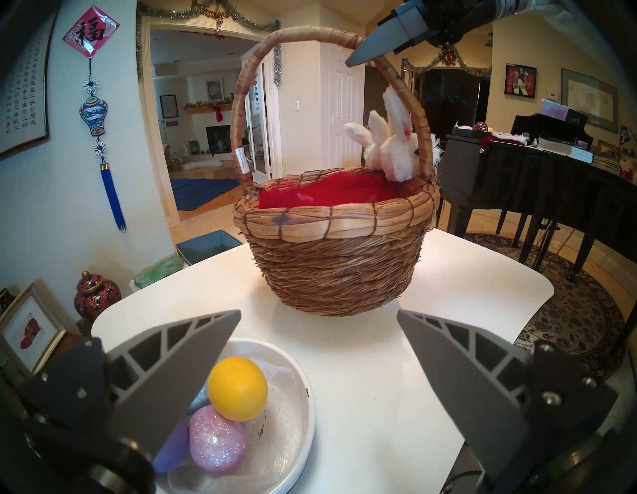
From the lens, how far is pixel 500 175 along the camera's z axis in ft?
3.32

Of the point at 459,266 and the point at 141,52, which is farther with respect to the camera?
the point at 141,52

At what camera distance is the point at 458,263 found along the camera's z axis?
0.42 metres

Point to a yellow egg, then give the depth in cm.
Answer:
[238,388], 14.9 cm

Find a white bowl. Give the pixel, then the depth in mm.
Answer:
(302,431), 160 mm

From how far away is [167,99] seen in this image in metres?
4.28

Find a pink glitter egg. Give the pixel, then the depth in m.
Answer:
[217,438], 0.139 m

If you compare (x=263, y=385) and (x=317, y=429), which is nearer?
(x=263, y=385)

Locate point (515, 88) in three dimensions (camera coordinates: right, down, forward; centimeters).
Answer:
(209.9, -170.1, 207.2)

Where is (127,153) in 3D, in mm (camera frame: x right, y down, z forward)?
(-950, -471, 1053)

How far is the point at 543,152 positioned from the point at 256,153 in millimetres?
3765

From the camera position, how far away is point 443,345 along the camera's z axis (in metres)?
0.08

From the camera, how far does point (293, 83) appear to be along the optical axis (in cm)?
286.2

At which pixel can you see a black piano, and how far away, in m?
(537, 172), 0.865 m

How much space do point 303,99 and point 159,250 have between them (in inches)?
100.83

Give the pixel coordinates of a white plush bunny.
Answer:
(389, 151)

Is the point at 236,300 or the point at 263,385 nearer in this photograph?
the point at 263,385

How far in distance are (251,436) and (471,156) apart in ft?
4.56

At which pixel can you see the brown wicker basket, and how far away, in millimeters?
(338,269), 221 millimeters

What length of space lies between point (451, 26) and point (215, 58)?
490.1cm

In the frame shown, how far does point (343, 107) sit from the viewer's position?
321.8 centimetres

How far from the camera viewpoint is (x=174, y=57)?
316.6 centimetres

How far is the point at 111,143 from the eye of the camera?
38.40 inches
